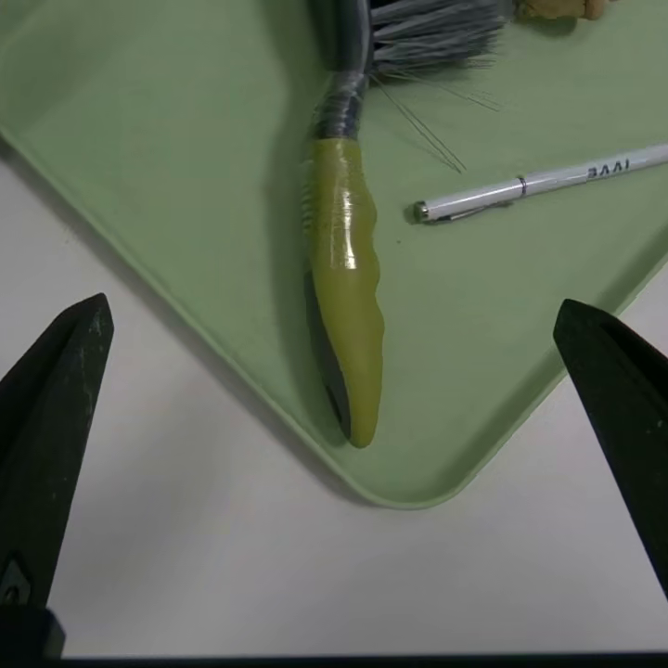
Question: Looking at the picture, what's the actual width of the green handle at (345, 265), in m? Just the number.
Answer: 0.023

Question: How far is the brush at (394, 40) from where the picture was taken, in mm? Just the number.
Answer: 235

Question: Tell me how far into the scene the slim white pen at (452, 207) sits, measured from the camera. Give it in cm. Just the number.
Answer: 25.0

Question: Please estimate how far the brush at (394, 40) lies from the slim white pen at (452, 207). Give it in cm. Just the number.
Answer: 7.0

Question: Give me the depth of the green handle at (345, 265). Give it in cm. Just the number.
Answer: 22.2

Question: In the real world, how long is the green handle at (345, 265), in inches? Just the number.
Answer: 4.5

